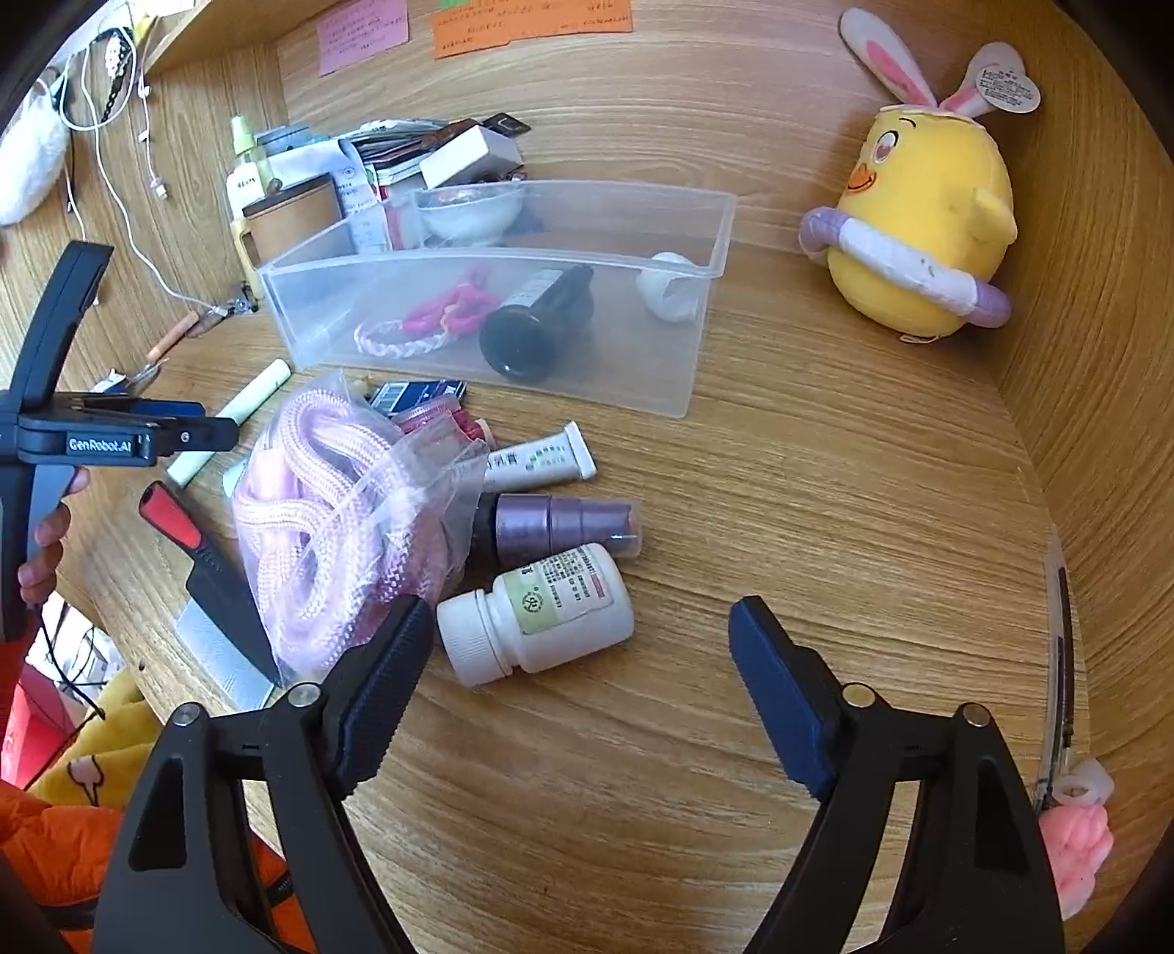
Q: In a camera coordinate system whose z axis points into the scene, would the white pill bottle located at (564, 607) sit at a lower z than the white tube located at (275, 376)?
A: yes
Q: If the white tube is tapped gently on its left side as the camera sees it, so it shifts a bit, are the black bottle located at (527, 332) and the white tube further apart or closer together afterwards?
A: closer together
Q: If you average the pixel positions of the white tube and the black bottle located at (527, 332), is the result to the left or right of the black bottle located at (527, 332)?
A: left
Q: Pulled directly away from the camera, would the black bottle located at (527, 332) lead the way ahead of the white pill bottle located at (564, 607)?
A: yes
